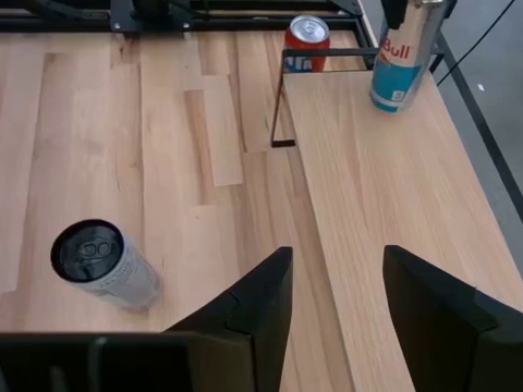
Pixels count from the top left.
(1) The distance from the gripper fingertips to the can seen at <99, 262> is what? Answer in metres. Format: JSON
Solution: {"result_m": 0.256}
